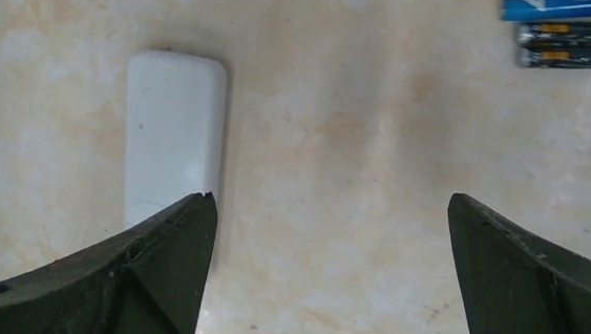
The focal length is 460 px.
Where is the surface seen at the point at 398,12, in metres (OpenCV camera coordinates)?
(0.049, -0.074, 0.209)

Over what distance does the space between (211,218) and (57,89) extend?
0.191 m

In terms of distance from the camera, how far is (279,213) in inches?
10.18

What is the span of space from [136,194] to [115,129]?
0.042m

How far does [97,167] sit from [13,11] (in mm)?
105

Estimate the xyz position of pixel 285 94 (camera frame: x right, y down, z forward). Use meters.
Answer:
(-0.005, -0.039, 0.239)

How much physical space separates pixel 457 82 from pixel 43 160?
25.8cm

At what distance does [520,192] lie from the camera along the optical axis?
0.696 feet

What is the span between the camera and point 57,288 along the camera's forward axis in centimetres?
7.8

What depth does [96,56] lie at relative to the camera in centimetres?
27.2

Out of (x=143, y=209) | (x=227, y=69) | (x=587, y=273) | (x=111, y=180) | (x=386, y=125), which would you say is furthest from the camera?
(x=111, y=180)

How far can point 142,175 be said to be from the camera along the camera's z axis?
0.269 m

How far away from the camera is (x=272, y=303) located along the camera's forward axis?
10.86 inches

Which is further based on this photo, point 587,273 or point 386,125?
point 386,125

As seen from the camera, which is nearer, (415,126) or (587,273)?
(587,273)

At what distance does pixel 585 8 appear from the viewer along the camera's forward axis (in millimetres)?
175

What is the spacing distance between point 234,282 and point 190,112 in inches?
4.11

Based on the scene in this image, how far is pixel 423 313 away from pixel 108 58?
0.228 m

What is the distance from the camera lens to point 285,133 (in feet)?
0.804

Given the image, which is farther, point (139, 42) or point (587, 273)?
point (139, 42)

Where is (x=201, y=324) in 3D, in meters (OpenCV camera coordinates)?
(-0.058, 0.098, 0.297)

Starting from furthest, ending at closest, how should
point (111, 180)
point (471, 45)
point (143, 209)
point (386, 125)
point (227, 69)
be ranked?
point (111, 180) > point (143, 209) > point (227, 69) > point (386, 125) > point (471, 45)

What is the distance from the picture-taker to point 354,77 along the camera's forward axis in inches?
8.84
